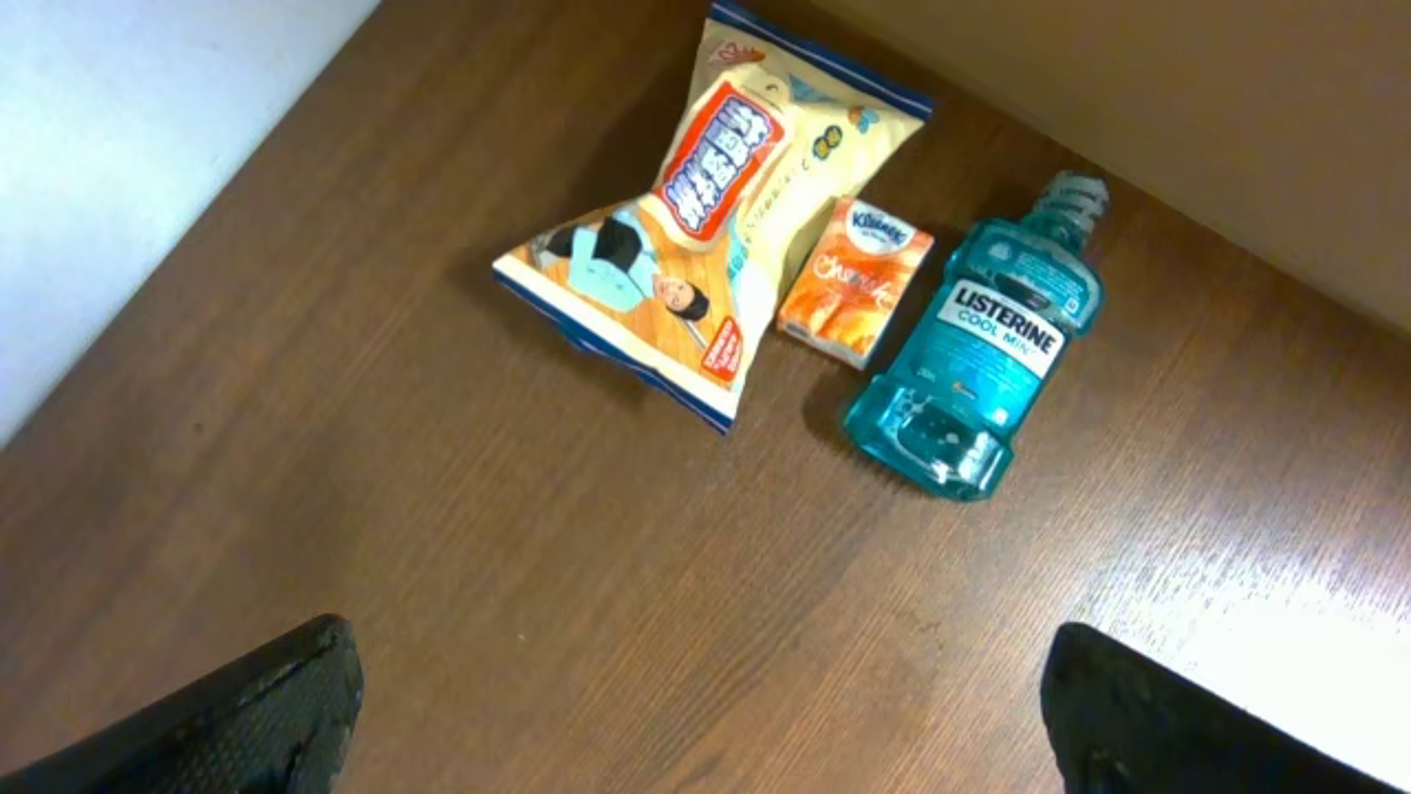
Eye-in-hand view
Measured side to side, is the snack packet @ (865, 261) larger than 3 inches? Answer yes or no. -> no
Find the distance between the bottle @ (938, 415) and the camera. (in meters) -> 0.342 meters
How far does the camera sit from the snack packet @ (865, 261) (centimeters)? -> 36.4 centimeters
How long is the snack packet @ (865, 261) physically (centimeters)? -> 7.8 centimeters
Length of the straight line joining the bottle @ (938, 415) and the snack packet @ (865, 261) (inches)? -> 3.4 inches
